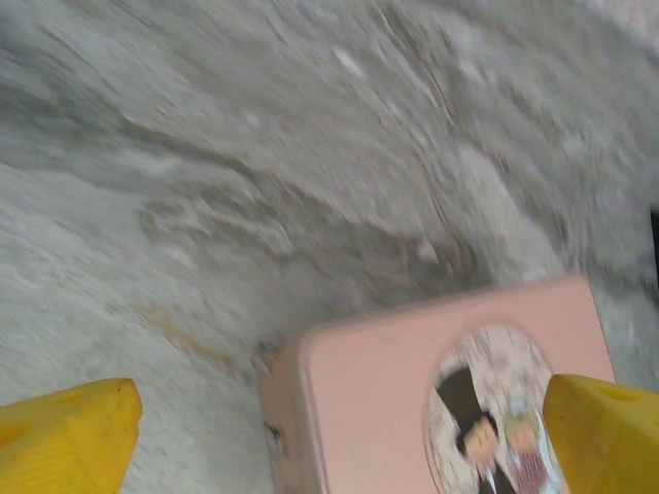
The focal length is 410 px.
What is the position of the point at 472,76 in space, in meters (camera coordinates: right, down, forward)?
(0.152, -0.179, 0.422)

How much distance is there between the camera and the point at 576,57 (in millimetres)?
532

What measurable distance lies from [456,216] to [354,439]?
0.792 ft

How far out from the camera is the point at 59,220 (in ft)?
0.74

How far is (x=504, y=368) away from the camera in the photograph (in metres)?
0.24

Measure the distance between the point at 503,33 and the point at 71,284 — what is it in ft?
1.64

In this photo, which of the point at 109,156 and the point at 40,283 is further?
the point at 109,156

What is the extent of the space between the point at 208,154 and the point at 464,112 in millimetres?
266

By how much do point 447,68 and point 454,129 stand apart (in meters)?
0.07

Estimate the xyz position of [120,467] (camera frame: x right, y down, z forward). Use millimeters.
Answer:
(-45, 48, 88)

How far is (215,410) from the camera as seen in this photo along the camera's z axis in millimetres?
245

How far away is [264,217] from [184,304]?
0.08 meters

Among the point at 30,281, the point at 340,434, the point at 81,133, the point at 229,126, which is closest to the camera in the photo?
the point at 340,434

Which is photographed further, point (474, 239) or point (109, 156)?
point (474, 239)

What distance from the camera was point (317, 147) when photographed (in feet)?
1.04

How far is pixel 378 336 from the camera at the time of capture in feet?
0.69

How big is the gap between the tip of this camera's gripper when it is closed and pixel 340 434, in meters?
0.11

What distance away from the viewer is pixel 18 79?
0.23 meters

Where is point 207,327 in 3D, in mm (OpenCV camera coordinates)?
(-75, 51, 253)

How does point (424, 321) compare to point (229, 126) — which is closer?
point (424, 321)

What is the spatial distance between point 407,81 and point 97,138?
26.7 centimetres

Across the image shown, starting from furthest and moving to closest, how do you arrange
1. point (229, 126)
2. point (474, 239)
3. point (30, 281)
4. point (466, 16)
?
1. point (466, 16)
2. point (474, 239)
3. point (229, 126)
4. point (30, 281)

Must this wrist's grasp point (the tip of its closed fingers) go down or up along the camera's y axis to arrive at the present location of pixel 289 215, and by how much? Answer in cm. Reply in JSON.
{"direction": "up", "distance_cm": 5.7}

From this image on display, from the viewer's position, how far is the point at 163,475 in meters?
0.23

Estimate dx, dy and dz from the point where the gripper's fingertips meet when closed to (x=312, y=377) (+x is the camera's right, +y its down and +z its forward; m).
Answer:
(-0.009, 0.027, 0.097)

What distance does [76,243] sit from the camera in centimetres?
22.9

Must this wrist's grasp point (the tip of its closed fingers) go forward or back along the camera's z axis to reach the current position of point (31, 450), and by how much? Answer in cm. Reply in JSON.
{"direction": "back", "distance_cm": 3.0}
